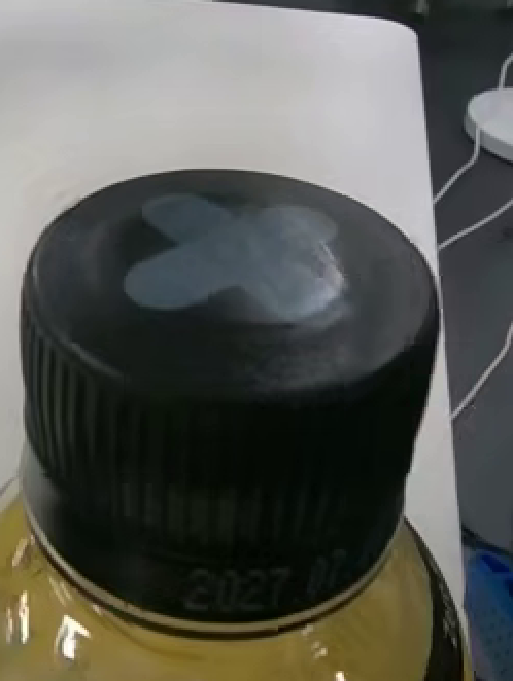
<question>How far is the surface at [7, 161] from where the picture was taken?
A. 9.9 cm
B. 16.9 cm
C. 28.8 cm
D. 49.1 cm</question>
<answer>D.</answer>
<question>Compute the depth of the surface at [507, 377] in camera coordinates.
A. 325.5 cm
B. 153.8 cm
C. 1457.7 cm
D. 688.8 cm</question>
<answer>B.</answer>
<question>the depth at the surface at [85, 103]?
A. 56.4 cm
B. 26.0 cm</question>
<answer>A.</answer>
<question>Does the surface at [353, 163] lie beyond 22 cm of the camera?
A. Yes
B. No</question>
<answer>A.</answer>
